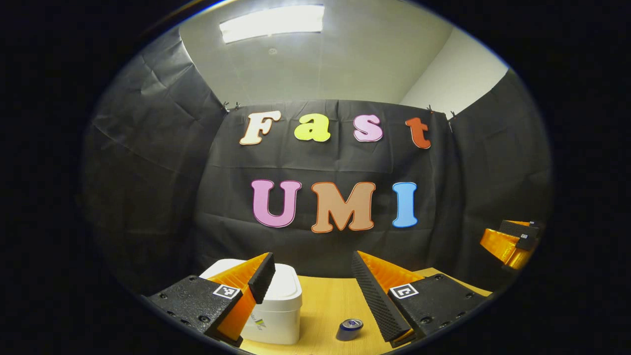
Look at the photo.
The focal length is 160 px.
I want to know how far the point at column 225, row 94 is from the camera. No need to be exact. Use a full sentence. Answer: The depth of the point at column 225, row 94 is 212cm.
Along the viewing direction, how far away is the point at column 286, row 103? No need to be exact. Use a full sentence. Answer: The point at column 286, row 103 appears at a camera distance of 109cm.
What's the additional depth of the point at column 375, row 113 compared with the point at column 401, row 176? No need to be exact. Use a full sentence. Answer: Behind the point at column 401, row 176, at a greater camera distance, sits the point at column 375, row 113, by 16cm.
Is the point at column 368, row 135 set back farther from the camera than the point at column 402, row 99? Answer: nope
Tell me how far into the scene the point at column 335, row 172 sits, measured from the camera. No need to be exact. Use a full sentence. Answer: The point at column 335, row 172 appears at a camera distance of 82cm.
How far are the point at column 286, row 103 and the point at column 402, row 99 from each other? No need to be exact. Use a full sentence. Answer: The distance separating the point at column 286, row 103 and the point at column 402, row 99 is roughly 223cm.
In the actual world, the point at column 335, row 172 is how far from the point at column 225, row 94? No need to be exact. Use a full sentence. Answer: In the real scene, the point at column 335, row 172 and the point at column 225, row 94 are separated by 274cm, point to point.
